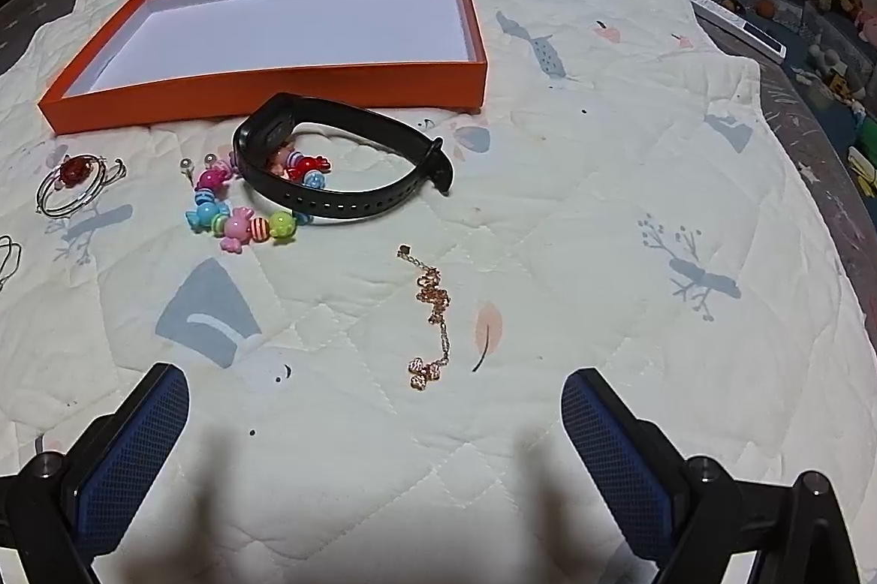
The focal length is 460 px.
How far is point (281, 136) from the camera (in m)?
0.225
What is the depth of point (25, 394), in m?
0.153
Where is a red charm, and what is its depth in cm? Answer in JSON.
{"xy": [71, 173], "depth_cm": 24.0}
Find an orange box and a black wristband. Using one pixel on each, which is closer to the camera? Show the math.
Orange box: at (209, 45), depth ≈ 32.0 cm
Black wristband: at (267, 129), depth ≈ 20.9 cm
Depths: 20.9 < 32.0
Closer to the camera: black wristband
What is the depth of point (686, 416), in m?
0.139
